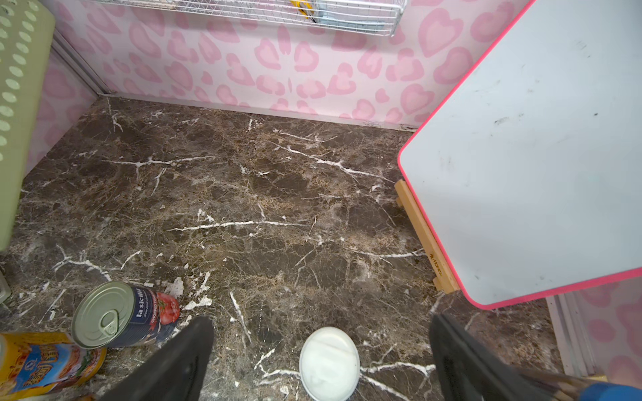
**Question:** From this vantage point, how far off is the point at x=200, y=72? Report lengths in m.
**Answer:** 0.578

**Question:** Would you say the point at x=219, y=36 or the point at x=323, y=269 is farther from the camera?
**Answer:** point at x=219, y=36

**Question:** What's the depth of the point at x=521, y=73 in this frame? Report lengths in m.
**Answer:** 0.273

